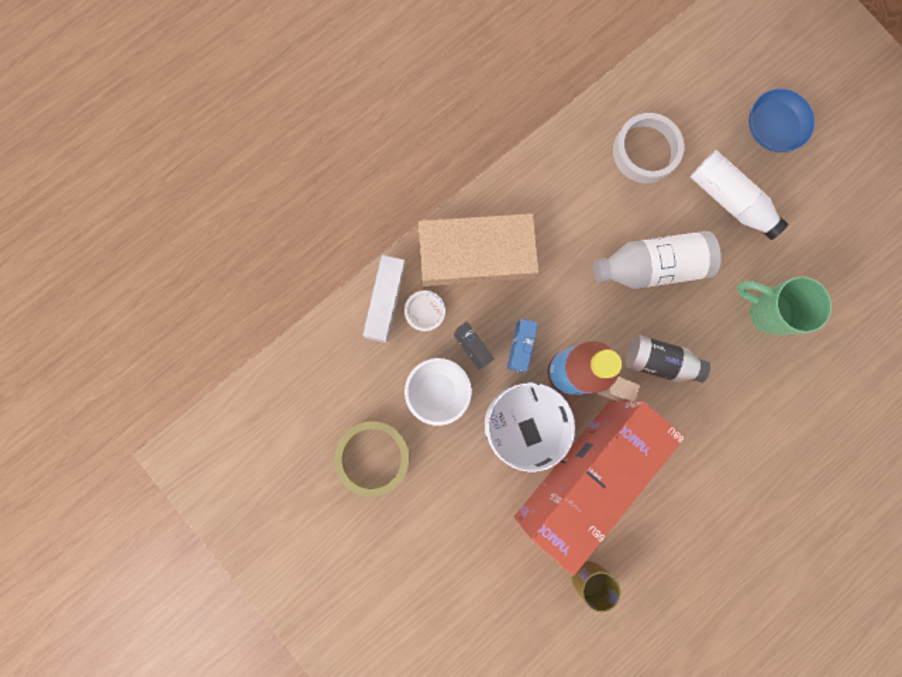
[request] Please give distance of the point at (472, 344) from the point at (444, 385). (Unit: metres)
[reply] 0.095
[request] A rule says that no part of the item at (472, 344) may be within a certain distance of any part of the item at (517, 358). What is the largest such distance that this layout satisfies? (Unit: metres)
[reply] 0.026
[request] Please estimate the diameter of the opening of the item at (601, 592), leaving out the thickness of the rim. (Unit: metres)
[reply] 0.044
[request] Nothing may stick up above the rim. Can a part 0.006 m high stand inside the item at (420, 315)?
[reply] yes
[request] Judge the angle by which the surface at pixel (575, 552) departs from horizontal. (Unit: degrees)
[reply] 0
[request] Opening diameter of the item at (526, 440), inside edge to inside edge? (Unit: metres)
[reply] 0.107
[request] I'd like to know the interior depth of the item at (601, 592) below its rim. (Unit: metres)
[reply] 0.056
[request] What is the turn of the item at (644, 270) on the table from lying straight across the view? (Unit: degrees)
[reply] 9
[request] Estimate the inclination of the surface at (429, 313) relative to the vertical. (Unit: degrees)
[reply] 90
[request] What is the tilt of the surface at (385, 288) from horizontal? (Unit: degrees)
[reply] 0
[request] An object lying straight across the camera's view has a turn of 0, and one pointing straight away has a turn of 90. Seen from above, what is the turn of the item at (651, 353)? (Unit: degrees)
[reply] 16
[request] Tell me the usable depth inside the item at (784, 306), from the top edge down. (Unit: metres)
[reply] 0.073
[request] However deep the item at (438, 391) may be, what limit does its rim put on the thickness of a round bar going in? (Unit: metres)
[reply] 0.078
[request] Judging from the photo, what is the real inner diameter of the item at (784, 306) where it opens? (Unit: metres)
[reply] 0.069
